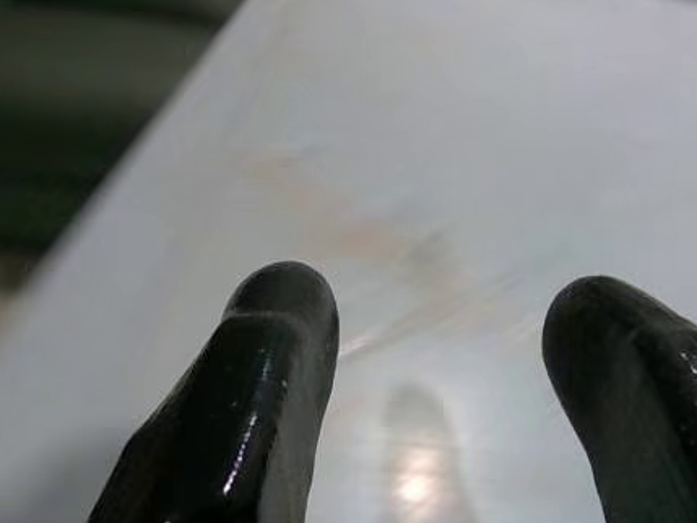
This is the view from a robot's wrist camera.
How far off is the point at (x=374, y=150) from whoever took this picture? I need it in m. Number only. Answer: 0.303
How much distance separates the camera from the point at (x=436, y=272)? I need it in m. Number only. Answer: 0.233
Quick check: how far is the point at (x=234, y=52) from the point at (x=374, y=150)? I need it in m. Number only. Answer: 0.131
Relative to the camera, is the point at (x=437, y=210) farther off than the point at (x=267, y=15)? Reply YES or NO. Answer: NO
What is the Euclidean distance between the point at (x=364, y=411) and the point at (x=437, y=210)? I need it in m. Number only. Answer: 0.113
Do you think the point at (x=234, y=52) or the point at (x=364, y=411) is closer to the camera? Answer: point at (x=364, y=411)
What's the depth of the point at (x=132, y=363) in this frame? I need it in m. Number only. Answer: 0.181
